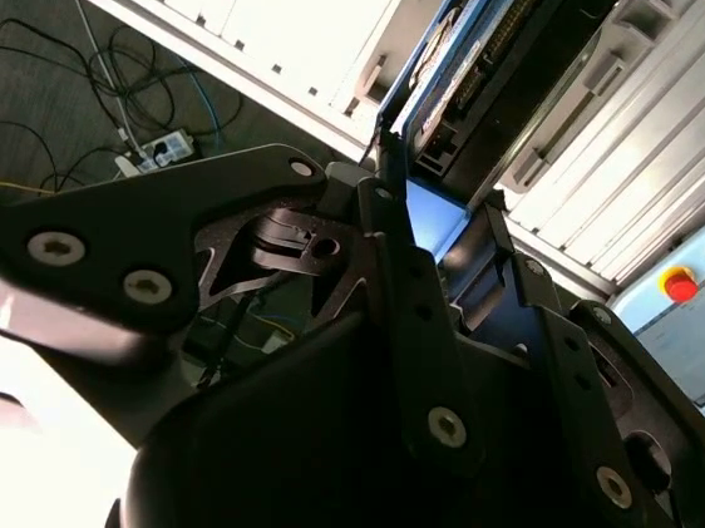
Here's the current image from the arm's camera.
Would the red button at (679,286) have to shift right in the image to move horizontally toward the disk?
No.
If this image were mirrored top-to-bottom, would the disk then be to the right or left of the red button at (679,286)?
Left.
Assuming the red button at (679,286) and the disk were identical in real size, which would cover more pixels, the disk or the red button at (679,286)?
The disk.
